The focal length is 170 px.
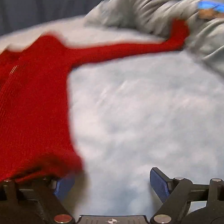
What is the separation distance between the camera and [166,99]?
28.4 centimetres

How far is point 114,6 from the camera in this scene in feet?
2.186

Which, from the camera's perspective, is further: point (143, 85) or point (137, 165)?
point (143, 85)

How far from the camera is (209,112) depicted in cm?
25.1

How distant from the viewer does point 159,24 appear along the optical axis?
53.2 cm

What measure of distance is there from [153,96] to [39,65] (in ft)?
0.937

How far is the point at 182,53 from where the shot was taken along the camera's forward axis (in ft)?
1.496

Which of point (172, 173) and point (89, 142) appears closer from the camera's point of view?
point (172, 173)

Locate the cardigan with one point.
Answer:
(8, 114)

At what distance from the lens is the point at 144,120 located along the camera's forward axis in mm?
247

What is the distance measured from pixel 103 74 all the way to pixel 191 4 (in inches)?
13.36

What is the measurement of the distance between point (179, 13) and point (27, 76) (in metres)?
0.460

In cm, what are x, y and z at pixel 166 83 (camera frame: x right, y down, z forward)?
(10.8, -5.7, 32.3)

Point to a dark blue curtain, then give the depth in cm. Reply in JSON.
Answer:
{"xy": [24, 5], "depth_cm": 97.6}

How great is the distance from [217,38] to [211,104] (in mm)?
189

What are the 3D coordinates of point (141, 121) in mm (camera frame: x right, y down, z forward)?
(43, 14, 245)

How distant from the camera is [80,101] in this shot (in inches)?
11.57

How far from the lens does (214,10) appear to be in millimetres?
325

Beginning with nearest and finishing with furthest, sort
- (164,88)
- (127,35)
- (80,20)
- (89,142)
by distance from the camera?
(89,142) < (164,88) < (127,35) < (80,20)
